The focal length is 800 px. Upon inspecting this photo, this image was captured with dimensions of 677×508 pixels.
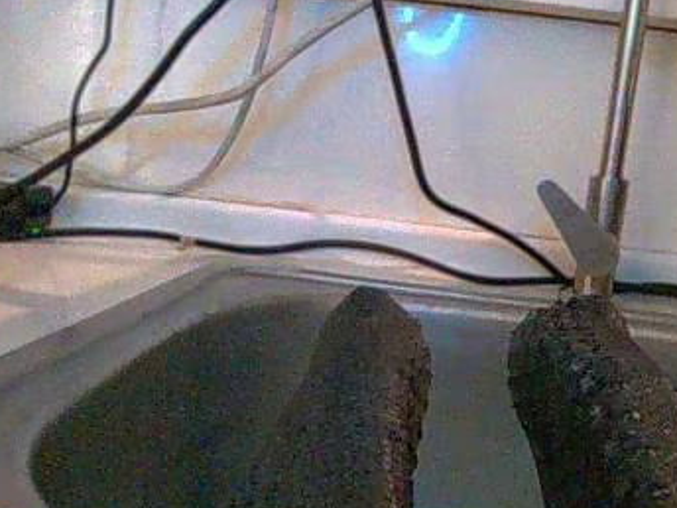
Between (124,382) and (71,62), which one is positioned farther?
(71,62)

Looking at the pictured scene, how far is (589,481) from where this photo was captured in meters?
0.072

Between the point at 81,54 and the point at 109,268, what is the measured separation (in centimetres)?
19.0

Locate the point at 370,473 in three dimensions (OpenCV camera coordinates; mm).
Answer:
(3, 18, 65)

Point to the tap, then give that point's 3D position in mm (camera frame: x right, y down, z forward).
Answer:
[626, 44], at (187, -136, 493)

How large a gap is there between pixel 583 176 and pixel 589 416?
1.706 feet

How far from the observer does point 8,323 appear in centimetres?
36.5

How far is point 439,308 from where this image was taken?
495mm

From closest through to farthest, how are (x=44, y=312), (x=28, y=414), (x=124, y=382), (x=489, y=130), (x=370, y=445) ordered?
1. (x=370, y=445)
2. (x=28, y=414)
3. (x=124, y=382)
4. (x=44, y=312)
5. (x=489, y=130)

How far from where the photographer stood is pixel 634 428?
2.71 inches

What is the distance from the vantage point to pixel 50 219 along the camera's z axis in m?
0.592

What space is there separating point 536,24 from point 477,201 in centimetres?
13.5

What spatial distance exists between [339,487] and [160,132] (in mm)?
564

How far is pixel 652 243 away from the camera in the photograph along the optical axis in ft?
1.872

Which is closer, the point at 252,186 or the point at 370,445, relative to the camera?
the point at 370,445

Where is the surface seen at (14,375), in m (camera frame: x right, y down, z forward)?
(-0.116, 0.044, 0.294)

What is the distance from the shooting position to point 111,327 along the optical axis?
14.71 inches

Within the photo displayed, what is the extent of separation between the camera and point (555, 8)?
0.546 meters
